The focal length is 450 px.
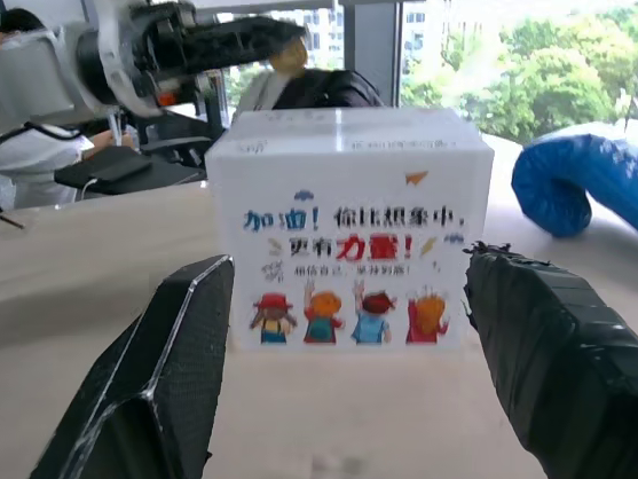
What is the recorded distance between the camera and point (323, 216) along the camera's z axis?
0.265m

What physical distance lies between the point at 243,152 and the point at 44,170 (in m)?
1.110

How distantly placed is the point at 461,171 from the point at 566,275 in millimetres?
179

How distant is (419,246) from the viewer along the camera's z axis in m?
0.267

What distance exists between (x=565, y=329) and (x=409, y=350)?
0.782 feet

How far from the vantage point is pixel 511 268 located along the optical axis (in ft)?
0.279

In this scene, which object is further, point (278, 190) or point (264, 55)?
point (264, 55)

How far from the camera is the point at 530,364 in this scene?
0.075 meters

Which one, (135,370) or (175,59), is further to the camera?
(175,59)

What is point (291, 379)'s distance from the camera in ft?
0.949

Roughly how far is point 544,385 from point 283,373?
23.9 centimetres

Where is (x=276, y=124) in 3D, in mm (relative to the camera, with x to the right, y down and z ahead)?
(-30, -82, 316)

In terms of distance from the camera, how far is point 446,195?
254mm

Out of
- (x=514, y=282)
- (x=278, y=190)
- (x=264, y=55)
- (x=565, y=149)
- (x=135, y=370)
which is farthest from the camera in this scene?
(x=565, y=149)

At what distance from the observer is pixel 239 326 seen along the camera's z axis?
0.992ft

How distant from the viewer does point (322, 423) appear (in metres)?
0.260

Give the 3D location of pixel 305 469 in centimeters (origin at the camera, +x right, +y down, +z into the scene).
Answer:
(-0.7, 12.0, 23.6)

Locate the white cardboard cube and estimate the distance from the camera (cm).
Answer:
(349, 235), 26.9 cm
